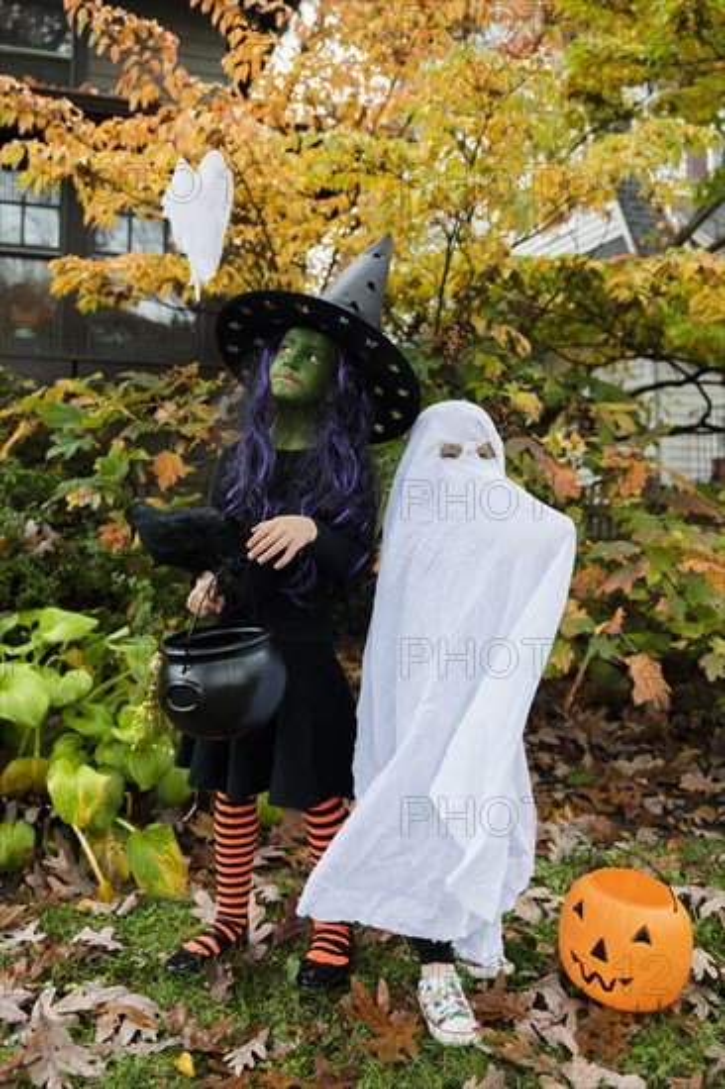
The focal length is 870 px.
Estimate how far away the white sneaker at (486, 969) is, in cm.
244.0
